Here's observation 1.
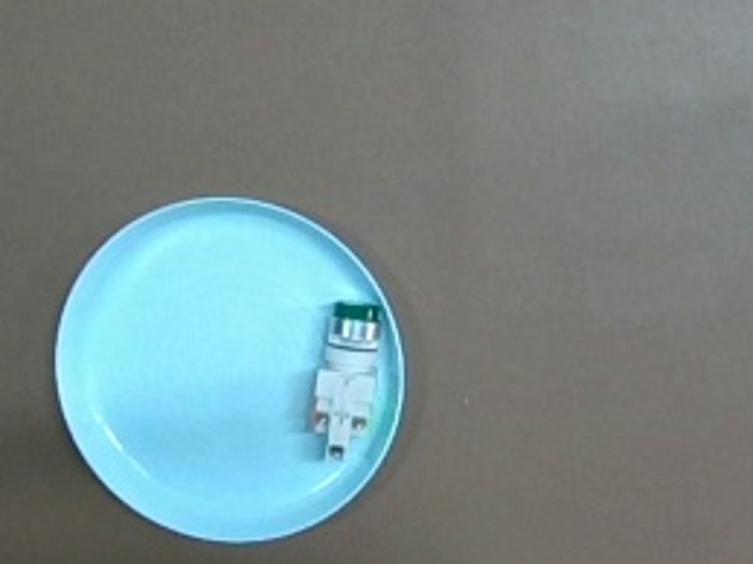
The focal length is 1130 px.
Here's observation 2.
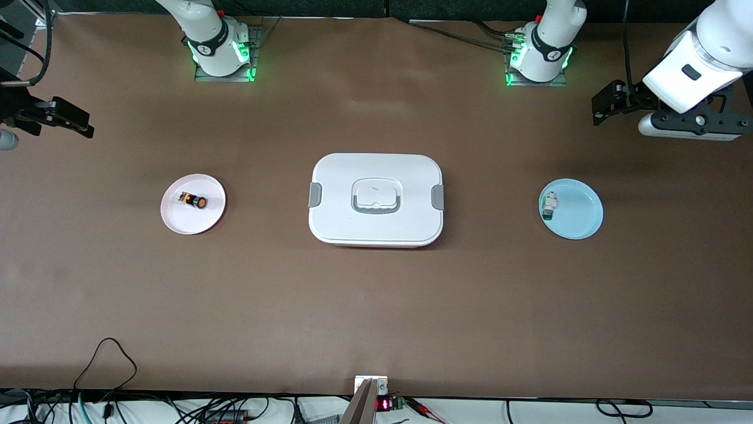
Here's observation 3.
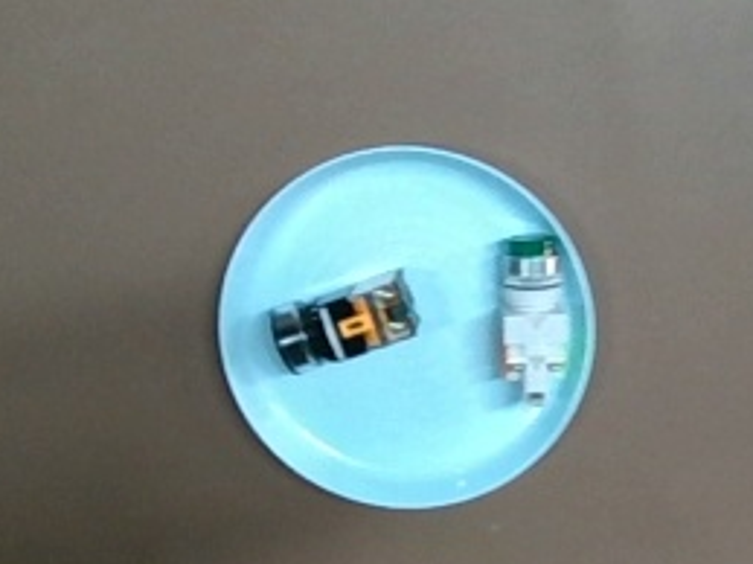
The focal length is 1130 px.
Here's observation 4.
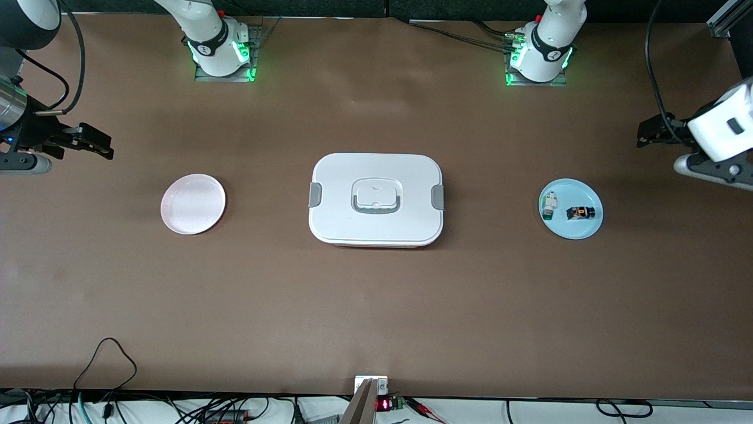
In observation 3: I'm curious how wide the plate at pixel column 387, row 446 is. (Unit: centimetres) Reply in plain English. Looks like 18.6 cm.
